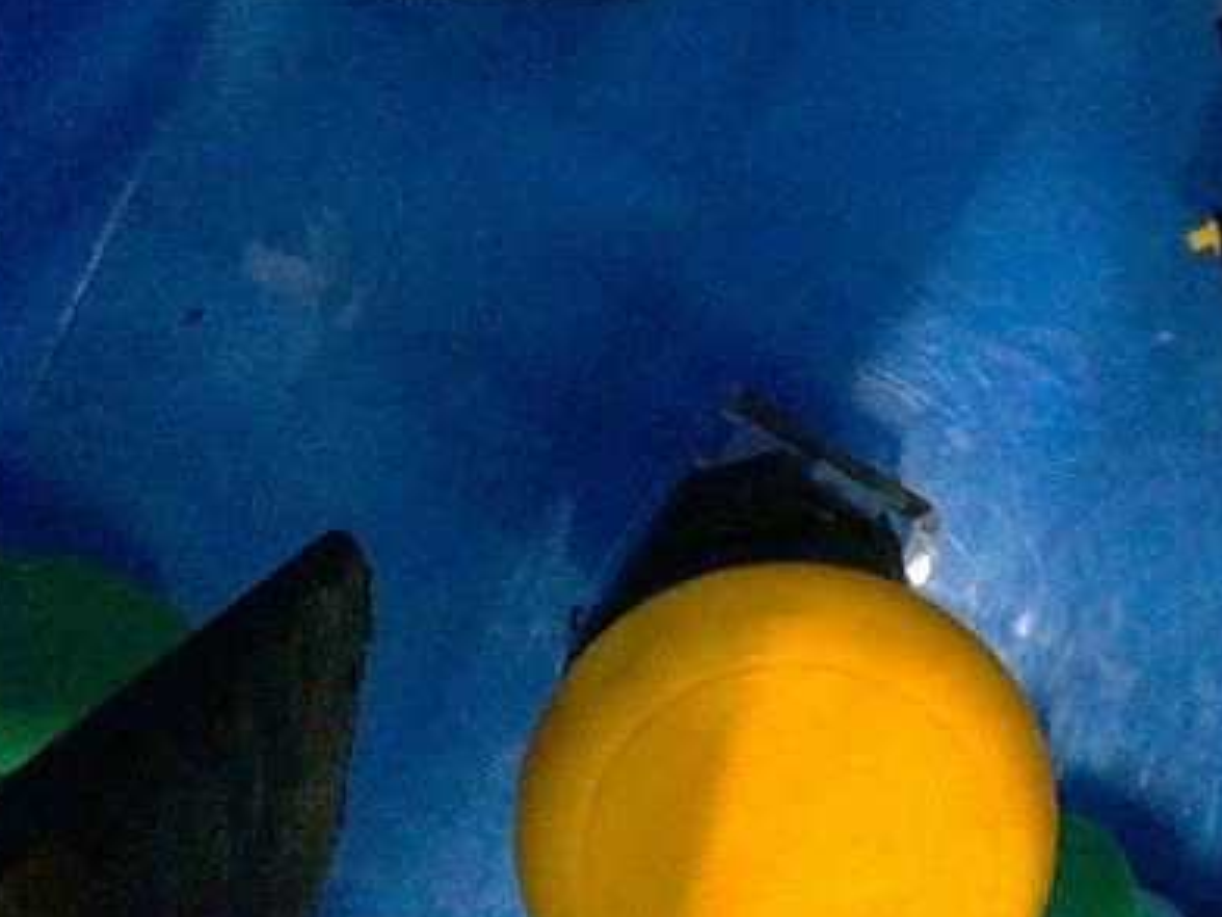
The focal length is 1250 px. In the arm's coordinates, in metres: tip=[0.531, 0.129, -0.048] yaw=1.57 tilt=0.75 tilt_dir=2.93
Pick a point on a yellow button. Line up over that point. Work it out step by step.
Yellow button: pixel (787, 796)
Going straight down, the gripper lands at: (858, 560)
Error right in the image ≈ -0.009 m
Error up in the image ≈ -0.016 m
Image right, in the arm's axes = (cos(yaw), sin(yaw)) = (cos(1.57), sin(1.57)) = (0.001, 1.000)
Image up, in the arm's axes = (-sin(yaw), cos(yaw)) = (-1.000, 0.001)
Move = error right × image right + error up × image up = -0.009 × (0.001, 1.000) + (-0.016) × (-1.000, 0.001) = (0.016, -0.009) m
Goal = tip + move = (0.531, 0.129) + (0.016, -0.009) = (0.547, 0.120) m
Length of the move = √(0.016² + (-0.009)²) = 0.018 m
Already lined up (within 0.02 m)? 0.018 < 0.02, so yes
